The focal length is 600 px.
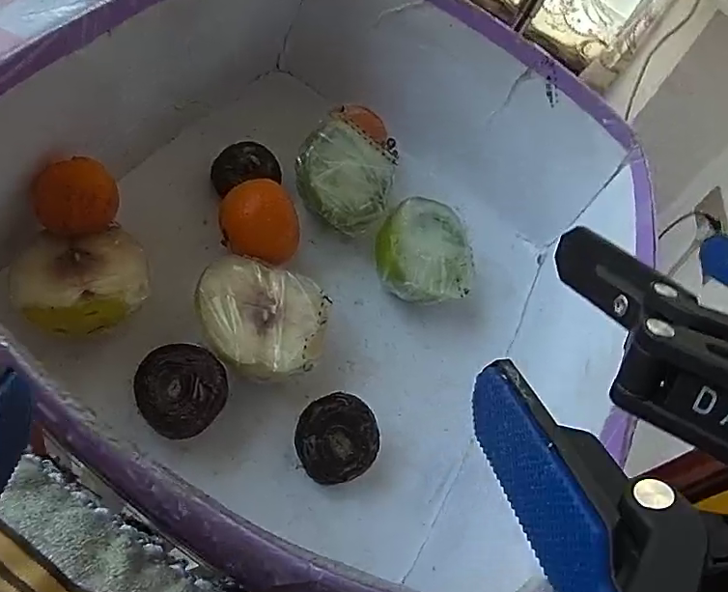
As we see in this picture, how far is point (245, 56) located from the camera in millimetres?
351

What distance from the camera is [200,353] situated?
0.811 feet

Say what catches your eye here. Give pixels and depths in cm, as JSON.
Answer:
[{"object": "box", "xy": [155, 16], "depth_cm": 24.1}]

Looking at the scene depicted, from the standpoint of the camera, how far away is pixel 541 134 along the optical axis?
36.8 centimetres

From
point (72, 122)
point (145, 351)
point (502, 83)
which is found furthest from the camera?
point (502, 83)

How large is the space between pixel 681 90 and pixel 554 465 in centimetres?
139.9

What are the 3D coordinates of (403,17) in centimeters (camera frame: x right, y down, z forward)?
(3.0, -17.6, 35.2)

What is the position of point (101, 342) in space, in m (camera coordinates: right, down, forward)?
(-0.116, 0.023, 0.249)

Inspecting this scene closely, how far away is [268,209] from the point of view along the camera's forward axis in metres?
0.284

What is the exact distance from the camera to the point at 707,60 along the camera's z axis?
110.9 cm

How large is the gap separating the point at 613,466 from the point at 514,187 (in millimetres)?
332

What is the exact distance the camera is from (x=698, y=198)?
1247mm

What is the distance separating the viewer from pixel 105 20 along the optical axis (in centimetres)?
20.8

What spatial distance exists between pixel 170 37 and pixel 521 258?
0.875ft

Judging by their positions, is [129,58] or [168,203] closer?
[129,58]

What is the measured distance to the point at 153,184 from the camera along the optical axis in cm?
30.9

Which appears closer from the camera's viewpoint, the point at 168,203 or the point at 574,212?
the point at 168,203

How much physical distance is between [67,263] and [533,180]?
294mm
